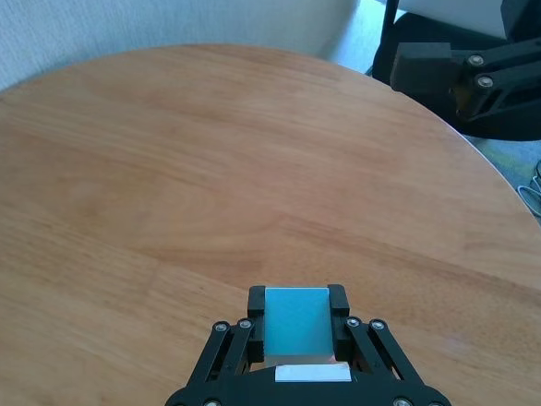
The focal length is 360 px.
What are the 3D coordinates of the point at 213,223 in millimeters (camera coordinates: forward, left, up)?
(301, 47, -17)

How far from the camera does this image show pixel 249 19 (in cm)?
70.6

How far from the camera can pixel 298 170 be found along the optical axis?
1.107 ft

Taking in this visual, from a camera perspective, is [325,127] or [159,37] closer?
[325,127]

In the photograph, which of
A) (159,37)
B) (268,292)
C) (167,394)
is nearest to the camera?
(268,292)

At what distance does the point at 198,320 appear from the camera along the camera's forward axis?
9.99 inches

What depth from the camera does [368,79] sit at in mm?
421

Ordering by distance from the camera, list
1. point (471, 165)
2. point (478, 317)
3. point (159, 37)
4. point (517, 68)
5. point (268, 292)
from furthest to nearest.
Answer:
point (159, 37) > point (471, 165) > point (478, 317) > point (268, 292) > point (517, 68)

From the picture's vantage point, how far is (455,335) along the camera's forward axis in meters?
0.253

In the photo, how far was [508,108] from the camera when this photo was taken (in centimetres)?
13.7

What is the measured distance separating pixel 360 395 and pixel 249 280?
172mm

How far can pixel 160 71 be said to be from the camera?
0.418 meters

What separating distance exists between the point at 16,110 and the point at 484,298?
46.7 cm

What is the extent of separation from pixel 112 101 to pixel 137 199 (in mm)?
140

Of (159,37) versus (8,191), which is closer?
(8,191)

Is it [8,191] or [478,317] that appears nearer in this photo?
[478,317]

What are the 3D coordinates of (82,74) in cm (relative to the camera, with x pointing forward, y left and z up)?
(41.1, 21.3, 14.6)

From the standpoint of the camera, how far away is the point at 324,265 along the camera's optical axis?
28.2cm

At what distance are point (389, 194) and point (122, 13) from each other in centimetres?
40.8

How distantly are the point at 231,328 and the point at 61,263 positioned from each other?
195 millimetres

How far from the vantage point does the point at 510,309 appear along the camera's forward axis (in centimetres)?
26.4

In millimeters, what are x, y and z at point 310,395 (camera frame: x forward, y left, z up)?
(106, -12, -57)

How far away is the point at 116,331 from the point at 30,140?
220mm
